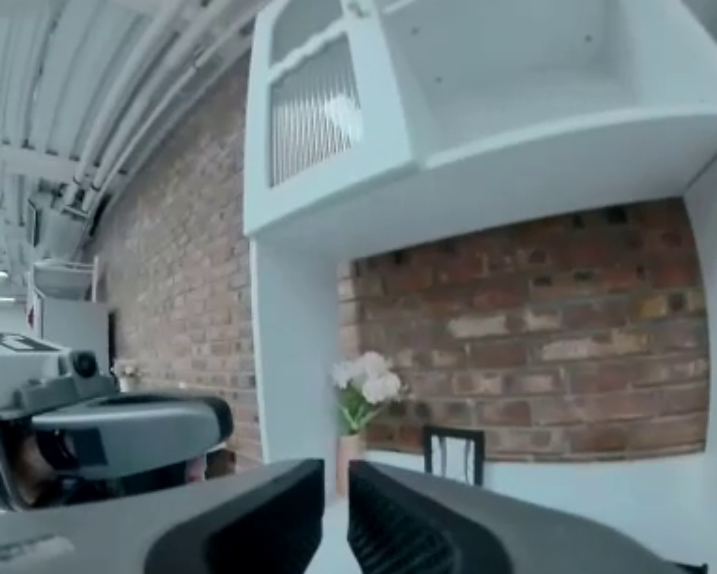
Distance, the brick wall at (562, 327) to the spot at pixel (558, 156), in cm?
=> 33.5 cm
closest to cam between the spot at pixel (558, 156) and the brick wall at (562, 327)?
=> The spot at pixel (558, 156)
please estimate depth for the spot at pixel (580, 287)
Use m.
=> 0.474 m
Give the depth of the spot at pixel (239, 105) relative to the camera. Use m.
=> 1.170 m
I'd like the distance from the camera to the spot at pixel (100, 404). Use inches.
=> 5.0 in
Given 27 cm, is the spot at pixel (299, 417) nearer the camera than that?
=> No
